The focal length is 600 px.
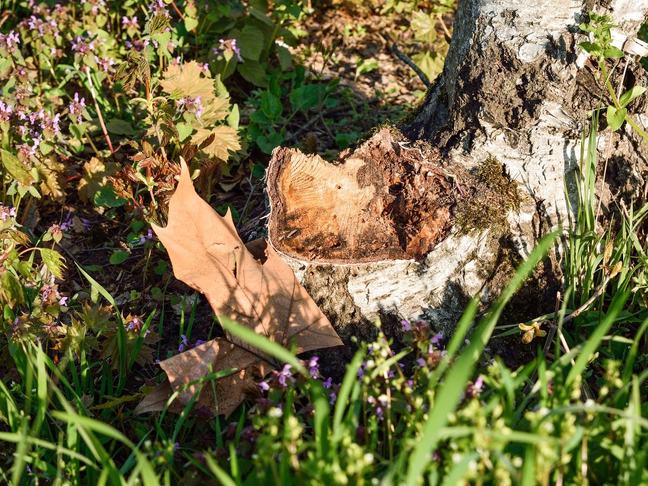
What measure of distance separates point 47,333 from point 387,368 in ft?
3.86

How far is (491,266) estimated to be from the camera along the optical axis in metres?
1.99

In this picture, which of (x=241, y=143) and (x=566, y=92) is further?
(x=241, y=143)

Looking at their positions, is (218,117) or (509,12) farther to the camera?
(218,117)

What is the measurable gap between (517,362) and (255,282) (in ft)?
2.93

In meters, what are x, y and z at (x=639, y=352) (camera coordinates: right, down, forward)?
(1.08, 0.37, 2.02)

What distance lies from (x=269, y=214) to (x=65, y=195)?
132cm

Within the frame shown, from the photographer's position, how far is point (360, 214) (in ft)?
6.57

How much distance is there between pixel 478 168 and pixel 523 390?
74 centimetres

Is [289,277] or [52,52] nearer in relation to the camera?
[289,277]

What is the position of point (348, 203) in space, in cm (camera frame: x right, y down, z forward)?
(8, -13, 203)

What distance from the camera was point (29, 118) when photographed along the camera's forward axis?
267 cm

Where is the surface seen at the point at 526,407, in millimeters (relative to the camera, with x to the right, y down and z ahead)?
(570, 465, 1675)

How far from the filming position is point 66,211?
2862 millimetres

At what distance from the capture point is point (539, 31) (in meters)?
1.98

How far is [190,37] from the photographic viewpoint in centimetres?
348

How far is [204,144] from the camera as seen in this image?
7.98 feet

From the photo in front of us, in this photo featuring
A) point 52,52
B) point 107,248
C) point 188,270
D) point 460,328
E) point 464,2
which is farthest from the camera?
point 52,52

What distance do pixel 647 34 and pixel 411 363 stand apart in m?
2.50

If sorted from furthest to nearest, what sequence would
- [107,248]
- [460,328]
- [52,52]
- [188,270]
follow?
[52,52] → [107,248] → [188,270] → [460,328]

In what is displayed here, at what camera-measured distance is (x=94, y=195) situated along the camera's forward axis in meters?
2.76

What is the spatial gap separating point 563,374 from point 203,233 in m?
1.19

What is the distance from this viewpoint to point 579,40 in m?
1.94
